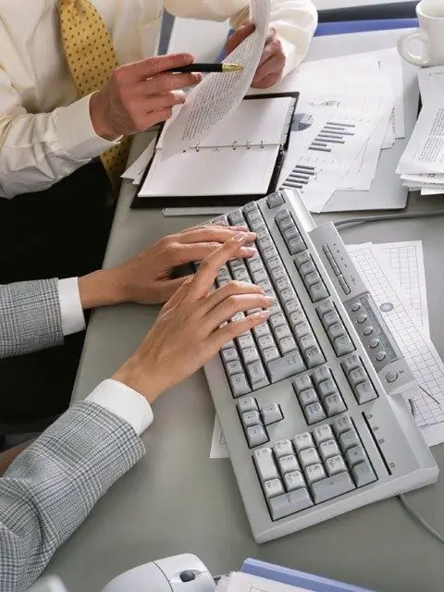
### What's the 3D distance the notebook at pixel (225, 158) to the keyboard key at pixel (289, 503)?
~21 inches

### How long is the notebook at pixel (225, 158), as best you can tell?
~9 inches

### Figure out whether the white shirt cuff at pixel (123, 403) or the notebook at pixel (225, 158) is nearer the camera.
The white shirt cuff

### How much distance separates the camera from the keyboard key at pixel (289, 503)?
~41 inches

